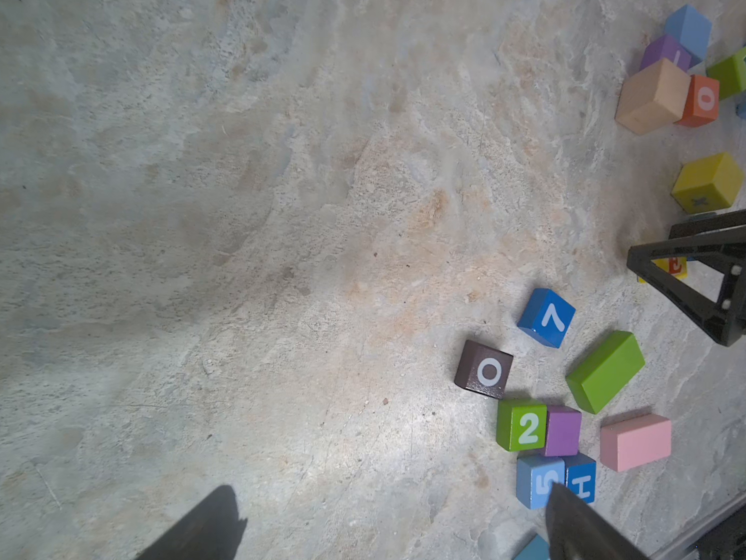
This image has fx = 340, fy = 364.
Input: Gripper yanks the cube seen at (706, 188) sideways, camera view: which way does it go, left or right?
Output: left
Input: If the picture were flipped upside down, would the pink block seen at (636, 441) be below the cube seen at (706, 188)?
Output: no
